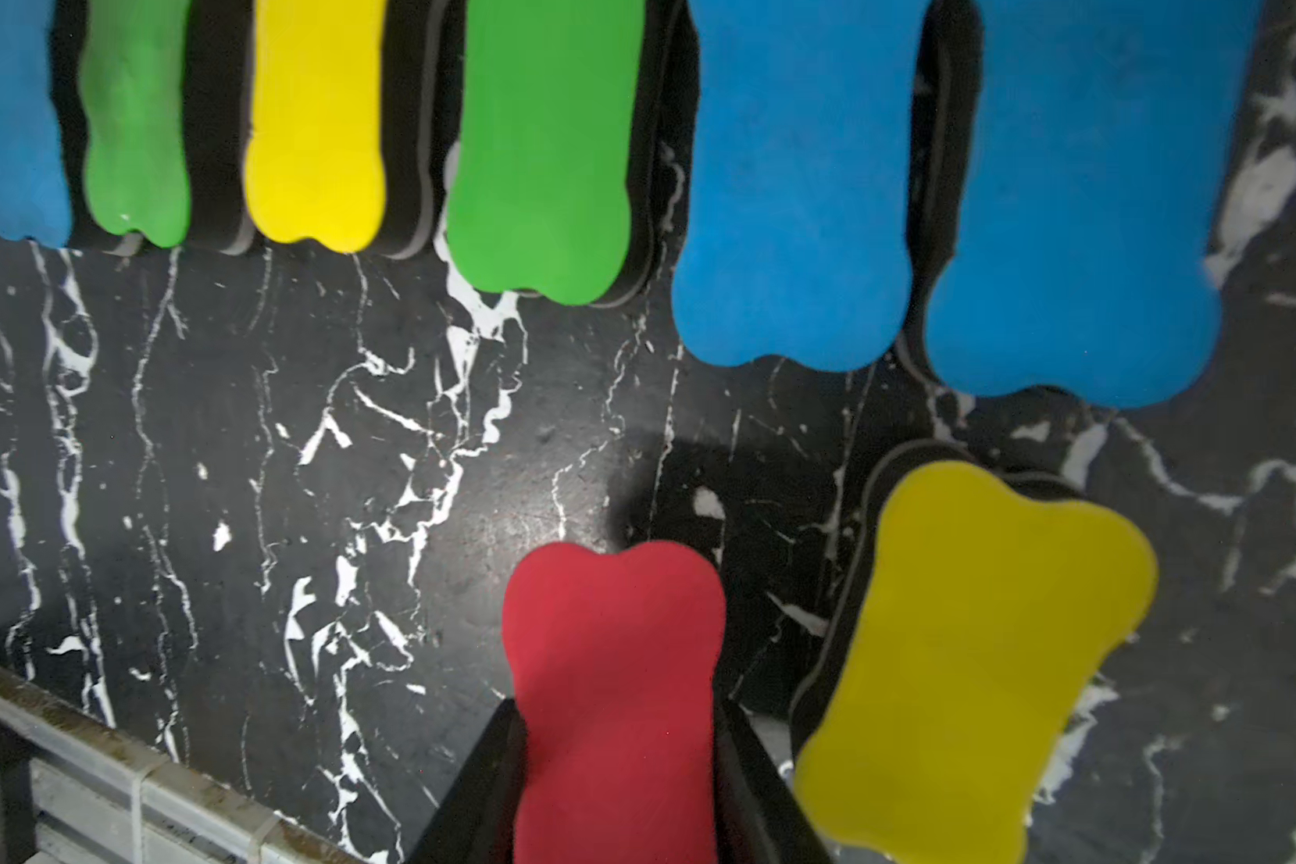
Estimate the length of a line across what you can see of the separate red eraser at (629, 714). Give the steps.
Real size ≈ 3.0 cm
Edges: (521, 714), (712, 714)
Size in pixels = 712 − 521 = 191 px
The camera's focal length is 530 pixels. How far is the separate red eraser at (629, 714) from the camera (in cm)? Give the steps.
Distance from the camera = focal length × real size ÷ size in pixels = 530 × 3.0 ÷ 191 = 8.3 cm
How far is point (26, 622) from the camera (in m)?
0.21
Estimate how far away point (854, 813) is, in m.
0.10
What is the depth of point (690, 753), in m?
0.08
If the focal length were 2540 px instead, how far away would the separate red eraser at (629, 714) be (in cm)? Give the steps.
Distance from the camera = focal length × real size ÷ size in pixels = 2540 × 3.0 ÷ 191 = 39.9 cm
